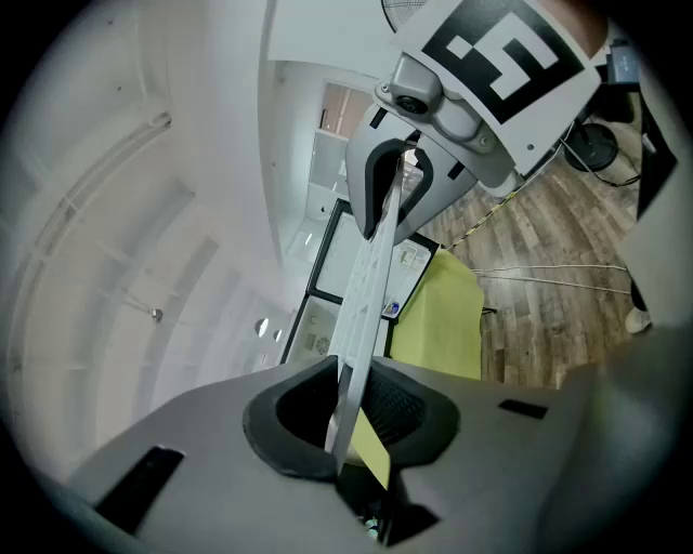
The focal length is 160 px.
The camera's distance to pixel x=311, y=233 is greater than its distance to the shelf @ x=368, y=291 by 13.8 ft.
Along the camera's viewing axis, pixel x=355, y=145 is 0.3 ft out.
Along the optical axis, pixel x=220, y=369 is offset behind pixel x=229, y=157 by 6.3 ft.
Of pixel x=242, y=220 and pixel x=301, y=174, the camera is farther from pixel x=301, y=174.
